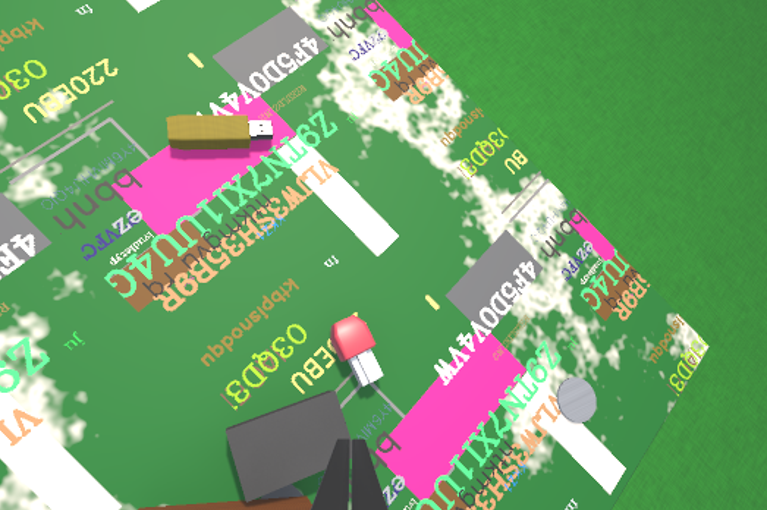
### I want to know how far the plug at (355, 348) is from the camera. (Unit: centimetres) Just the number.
22

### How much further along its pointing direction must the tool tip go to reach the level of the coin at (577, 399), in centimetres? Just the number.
11

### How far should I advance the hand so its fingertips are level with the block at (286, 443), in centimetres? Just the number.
5

